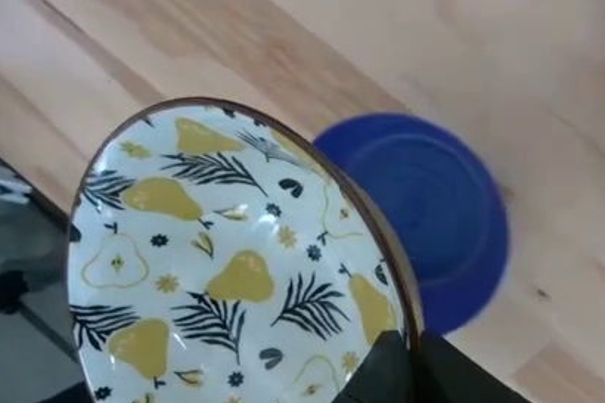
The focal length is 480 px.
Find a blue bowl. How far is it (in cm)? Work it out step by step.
Position in the image: (416, 169)
Opposite edges: (375, 114), (488, 301)
Apparent span = sqrt((488 - 375)^2 + (301 - 114)^2) = 218 px
Physical span: about 11.2 cm
Distance from the camera = focal length * physical span / apparent span = 480 * 11.2 / 218 = 24.7 cm
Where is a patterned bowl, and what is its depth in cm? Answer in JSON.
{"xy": [236, 267], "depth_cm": 14.8}
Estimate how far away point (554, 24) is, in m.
0.220
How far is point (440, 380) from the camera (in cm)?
8.1
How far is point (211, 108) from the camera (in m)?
0.120
